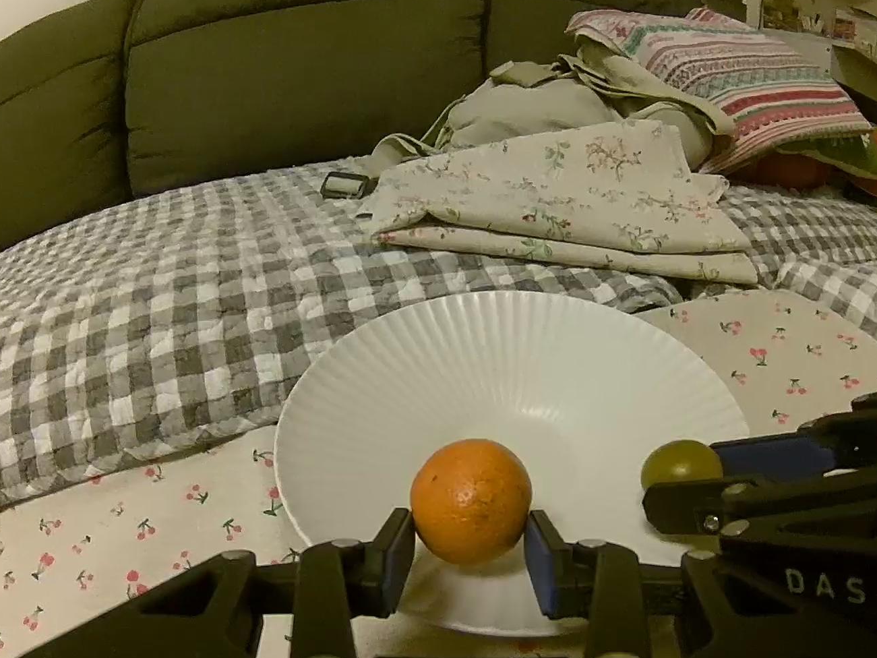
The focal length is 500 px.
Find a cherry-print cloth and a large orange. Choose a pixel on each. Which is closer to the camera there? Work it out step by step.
Cherry-print cloth: at (800, 352), depth ~ 28.9 cm
Large orange: at (470, 495), depth ~ 14.2 cm
Comparison: 14.2 < 28.9
Answer: large orange
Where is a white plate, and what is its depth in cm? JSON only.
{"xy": [579, 385], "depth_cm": 26.9}
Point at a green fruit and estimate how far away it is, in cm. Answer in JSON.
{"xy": [684, 459], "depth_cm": 17.0}
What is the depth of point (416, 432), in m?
0.247
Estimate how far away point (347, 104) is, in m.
0.608
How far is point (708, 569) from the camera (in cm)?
8.8
